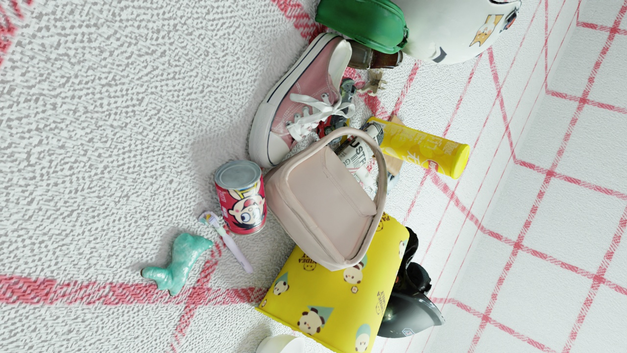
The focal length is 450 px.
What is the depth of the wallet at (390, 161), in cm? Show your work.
Edge pixels: (395, 114), (393, 175)
True size ≈ 14.3 cm
Size in the image = √((395 - 393)² + (175 - 114)²) = 61 px
Depth = focal length × true size / size in the image = 450 × 14.3 / 61 = 105.5 cm
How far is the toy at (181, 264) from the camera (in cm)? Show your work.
Edge pixels: (198, 235), (159, 289)
True size ≈ 9.1 cm
Size in the image = √((198 - 159)² + (289 - 235)²) = 67 px
Depth = focal length × true size / size in the image = 450 × 9.1 / 67 = 61.1 cm
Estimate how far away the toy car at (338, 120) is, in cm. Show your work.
Edge pixels: (354, 81), (329, 144)
True size ≈ 11.8 cm
Size in the image = √((354 - 329)² + (144 - 81)²) = 68 px
Depth = focal length × true size / size in the image = 450 × 11.8 / 68 = 78.1 cm
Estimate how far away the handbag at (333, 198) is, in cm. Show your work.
Edge pixels: (274, 215), (380, 148)
True size ≈ 20.8 cm
Size in the image = √((380 - 274)² + (215 - 148)²) = 125 px
Depth = focal length × true size / size in the image = 450 × 20.8 / 125 = 74.9 cm
